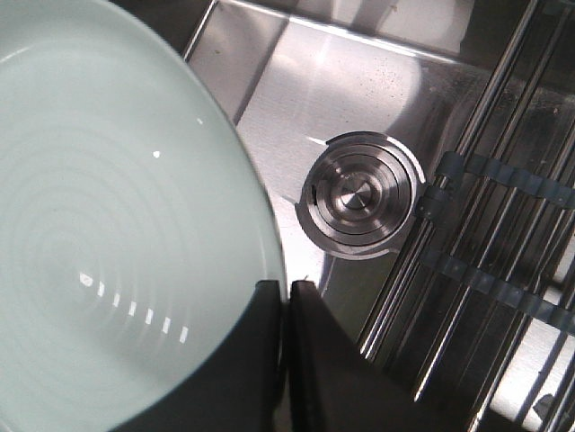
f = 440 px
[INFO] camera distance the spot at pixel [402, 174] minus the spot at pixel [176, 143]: 13.1 inches.
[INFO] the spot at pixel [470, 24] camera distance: 15.8 inches.
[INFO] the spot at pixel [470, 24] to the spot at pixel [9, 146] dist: 15.1 inches.
